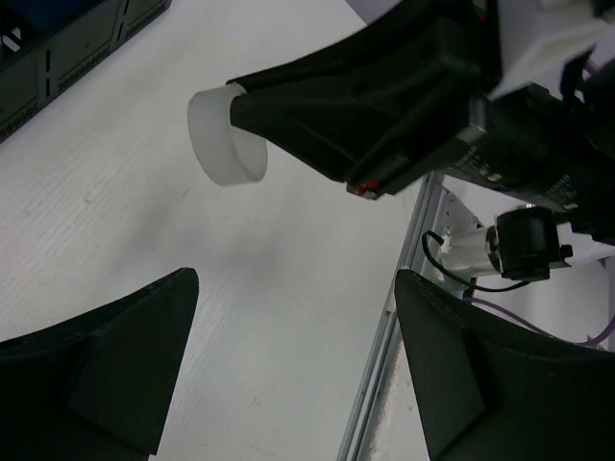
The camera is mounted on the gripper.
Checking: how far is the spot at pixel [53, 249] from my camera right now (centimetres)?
28.2cm, roughly.
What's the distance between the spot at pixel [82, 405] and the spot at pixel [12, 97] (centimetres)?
About 25.9cm, straight-line.
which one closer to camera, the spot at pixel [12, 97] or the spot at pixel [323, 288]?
It's the spot at pixel [12, 97].
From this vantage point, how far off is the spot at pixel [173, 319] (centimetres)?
Estimated at 12.6cm.
